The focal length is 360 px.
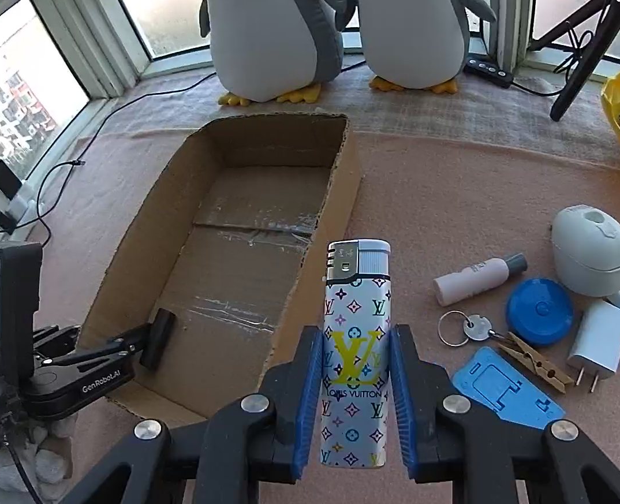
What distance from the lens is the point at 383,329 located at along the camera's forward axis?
11.3 cm

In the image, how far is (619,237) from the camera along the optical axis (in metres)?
0.163

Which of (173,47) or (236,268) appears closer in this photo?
(236,268)

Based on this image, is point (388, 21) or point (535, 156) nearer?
point (535, 156)

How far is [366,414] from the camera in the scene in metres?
0.105

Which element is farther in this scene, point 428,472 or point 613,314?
point 613,314

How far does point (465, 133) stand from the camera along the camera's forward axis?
322mm

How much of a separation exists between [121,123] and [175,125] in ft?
0.553

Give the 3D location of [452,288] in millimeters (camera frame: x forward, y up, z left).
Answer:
(225, -25, -95)

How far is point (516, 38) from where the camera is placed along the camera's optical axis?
0.320 metres

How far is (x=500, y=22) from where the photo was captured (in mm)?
312

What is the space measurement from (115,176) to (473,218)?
46.4cm

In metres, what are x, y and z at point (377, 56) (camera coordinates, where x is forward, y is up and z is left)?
(0.354, 0.220, -0.071)

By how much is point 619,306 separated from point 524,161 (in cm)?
16.2

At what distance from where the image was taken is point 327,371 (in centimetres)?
11.1

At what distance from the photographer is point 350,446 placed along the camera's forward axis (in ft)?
0.341

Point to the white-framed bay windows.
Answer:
(65, 33)

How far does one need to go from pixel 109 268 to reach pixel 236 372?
0.136 metres
